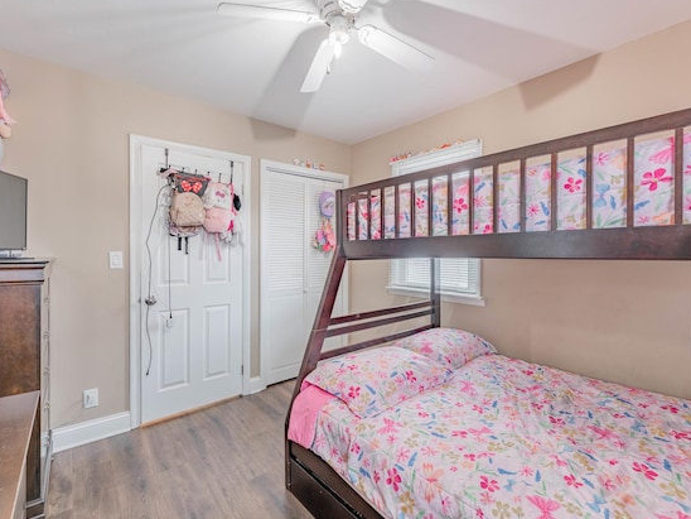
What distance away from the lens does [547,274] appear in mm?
2283

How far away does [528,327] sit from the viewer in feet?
7.82

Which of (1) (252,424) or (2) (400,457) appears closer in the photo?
(2) (400,457)

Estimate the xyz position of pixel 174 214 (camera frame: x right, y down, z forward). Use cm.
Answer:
(-127, -34, 254)

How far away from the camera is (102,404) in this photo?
240cm

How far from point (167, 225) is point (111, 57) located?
43.9 inches

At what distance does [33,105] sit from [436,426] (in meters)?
2.98

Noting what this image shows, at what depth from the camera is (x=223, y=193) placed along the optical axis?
2.79 meters

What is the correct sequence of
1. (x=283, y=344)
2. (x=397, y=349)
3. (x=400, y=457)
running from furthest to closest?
1. (x=283, y=344)
2. (x=397, y=349)
3. (x=400, y=457)

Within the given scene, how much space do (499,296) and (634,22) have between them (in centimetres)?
177

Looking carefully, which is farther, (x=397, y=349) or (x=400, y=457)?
(x=397, y=349)

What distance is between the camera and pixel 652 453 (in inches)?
47.7

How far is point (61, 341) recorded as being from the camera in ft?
7.37

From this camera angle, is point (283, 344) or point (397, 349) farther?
point (283, 344)

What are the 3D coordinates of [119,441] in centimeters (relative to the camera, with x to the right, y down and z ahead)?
(-156, 126, 234)

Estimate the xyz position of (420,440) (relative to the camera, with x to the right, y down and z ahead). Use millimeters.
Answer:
(300, 719, 1319)

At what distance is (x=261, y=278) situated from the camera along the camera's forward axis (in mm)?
3138

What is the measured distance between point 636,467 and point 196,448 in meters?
2.36

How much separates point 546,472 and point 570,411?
25.5 inches

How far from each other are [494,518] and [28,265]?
2.05 m

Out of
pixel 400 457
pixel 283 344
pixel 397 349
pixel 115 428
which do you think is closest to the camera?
pixel 400 457

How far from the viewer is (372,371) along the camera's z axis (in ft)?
5.69

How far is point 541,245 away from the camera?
3.97 ft
